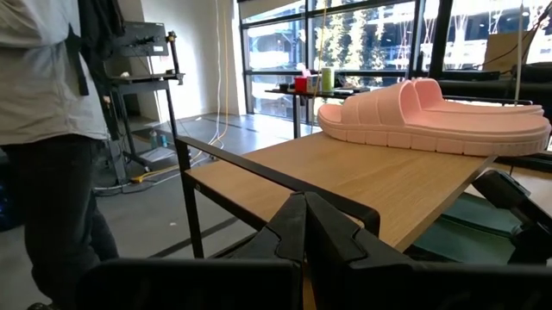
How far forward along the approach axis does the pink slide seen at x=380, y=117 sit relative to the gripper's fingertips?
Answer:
19 centimeters.
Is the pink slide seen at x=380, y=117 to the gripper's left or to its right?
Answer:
Right.
